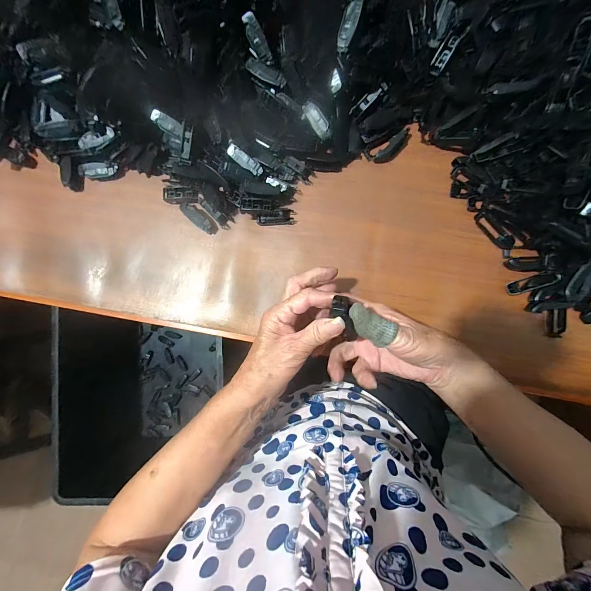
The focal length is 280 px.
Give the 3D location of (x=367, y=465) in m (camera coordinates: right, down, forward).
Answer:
(0.076, 0.180, 0.293)

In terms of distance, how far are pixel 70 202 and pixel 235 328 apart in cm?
29.3

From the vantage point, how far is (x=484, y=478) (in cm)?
73.8

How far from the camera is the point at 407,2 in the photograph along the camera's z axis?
29.2cm

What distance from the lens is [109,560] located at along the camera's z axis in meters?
0.23

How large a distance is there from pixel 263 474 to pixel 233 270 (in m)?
0.24

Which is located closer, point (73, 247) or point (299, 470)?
point (299, 470)

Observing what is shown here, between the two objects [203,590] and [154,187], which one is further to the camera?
[154,187]

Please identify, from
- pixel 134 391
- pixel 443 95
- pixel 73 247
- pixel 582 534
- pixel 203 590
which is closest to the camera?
pixel 203 590

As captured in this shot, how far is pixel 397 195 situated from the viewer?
14.48 inches

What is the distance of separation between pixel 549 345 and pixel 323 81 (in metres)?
0.43

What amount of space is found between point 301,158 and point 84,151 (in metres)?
0.28

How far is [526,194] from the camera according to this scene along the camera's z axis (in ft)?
1.10

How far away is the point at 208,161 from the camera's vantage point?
13.59 inches

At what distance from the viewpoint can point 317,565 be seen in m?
0.19

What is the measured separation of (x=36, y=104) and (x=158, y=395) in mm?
864

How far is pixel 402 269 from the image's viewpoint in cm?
36.4

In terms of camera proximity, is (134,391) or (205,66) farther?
(134,391)

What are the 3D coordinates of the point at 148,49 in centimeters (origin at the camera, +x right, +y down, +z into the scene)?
(-15.7, -26.1, 29.6)

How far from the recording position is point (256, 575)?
19.3cm

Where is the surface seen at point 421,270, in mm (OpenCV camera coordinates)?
(165, -33, 363)

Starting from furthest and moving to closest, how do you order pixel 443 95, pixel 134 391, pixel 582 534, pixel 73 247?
pixel 134 391, pixel 73 247, pixel 443 95, pixel 582 534

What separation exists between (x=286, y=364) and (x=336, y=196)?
0.24 metres
